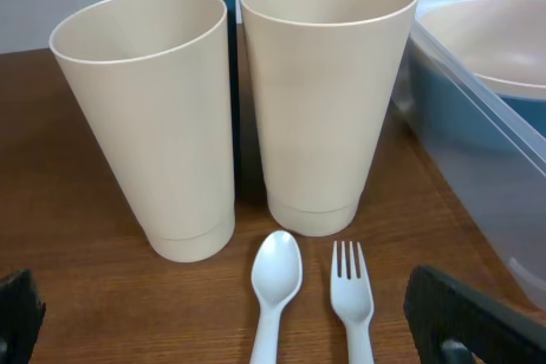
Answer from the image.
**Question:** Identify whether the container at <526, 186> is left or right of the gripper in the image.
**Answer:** Right.

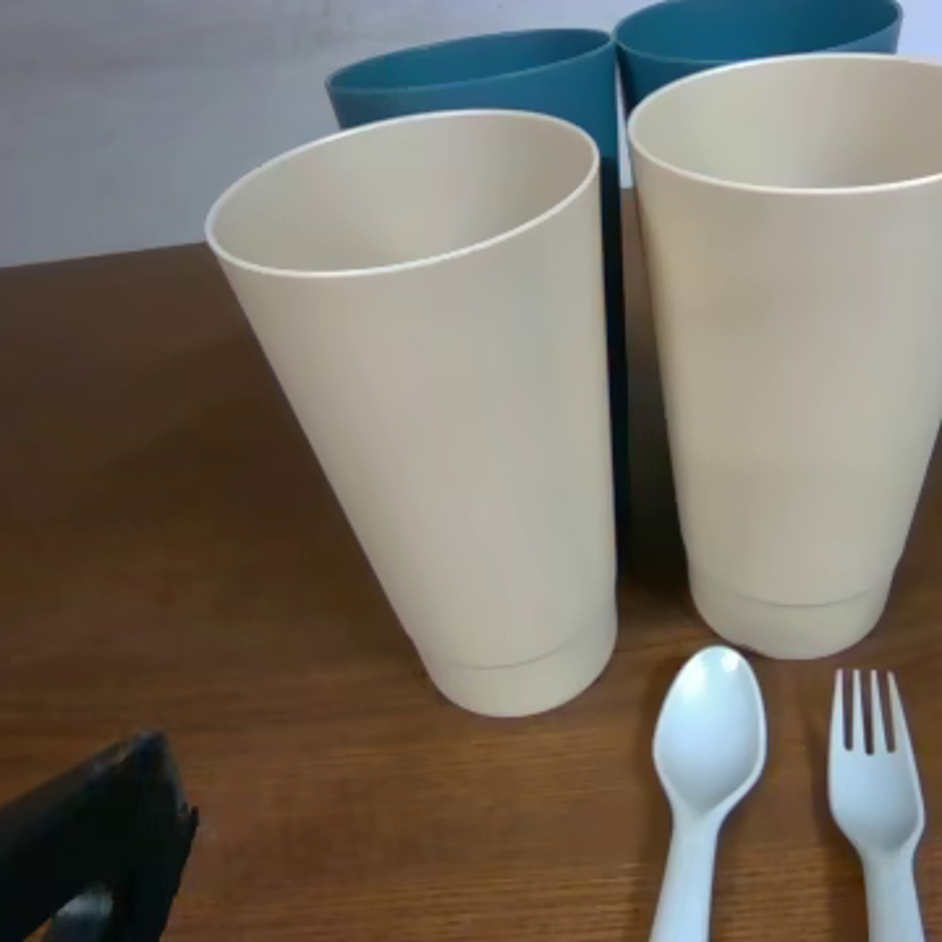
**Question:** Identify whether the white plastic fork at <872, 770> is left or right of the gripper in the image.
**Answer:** Right.

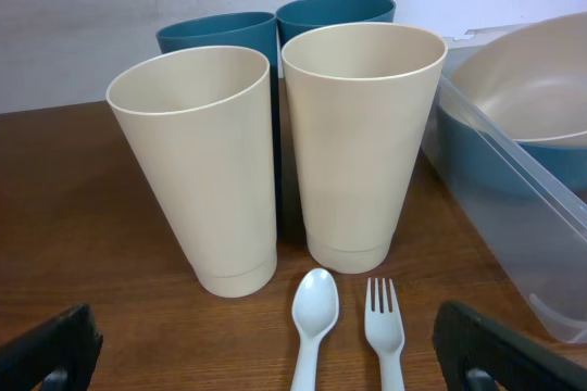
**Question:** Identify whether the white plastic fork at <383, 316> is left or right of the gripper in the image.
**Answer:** Right.

